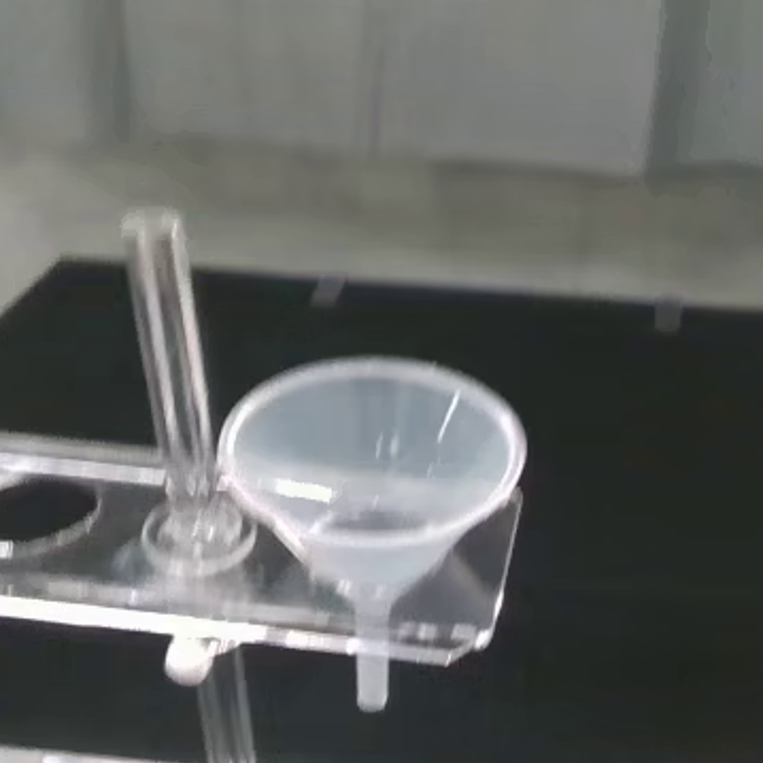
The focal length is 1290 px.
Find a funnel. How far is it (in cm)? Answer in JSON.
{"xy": [368, 460], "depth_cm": 40.8}
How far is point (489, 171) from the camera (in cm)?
124.2
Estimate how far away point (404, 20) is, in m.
1.082
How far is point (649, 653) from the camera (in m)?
0.624
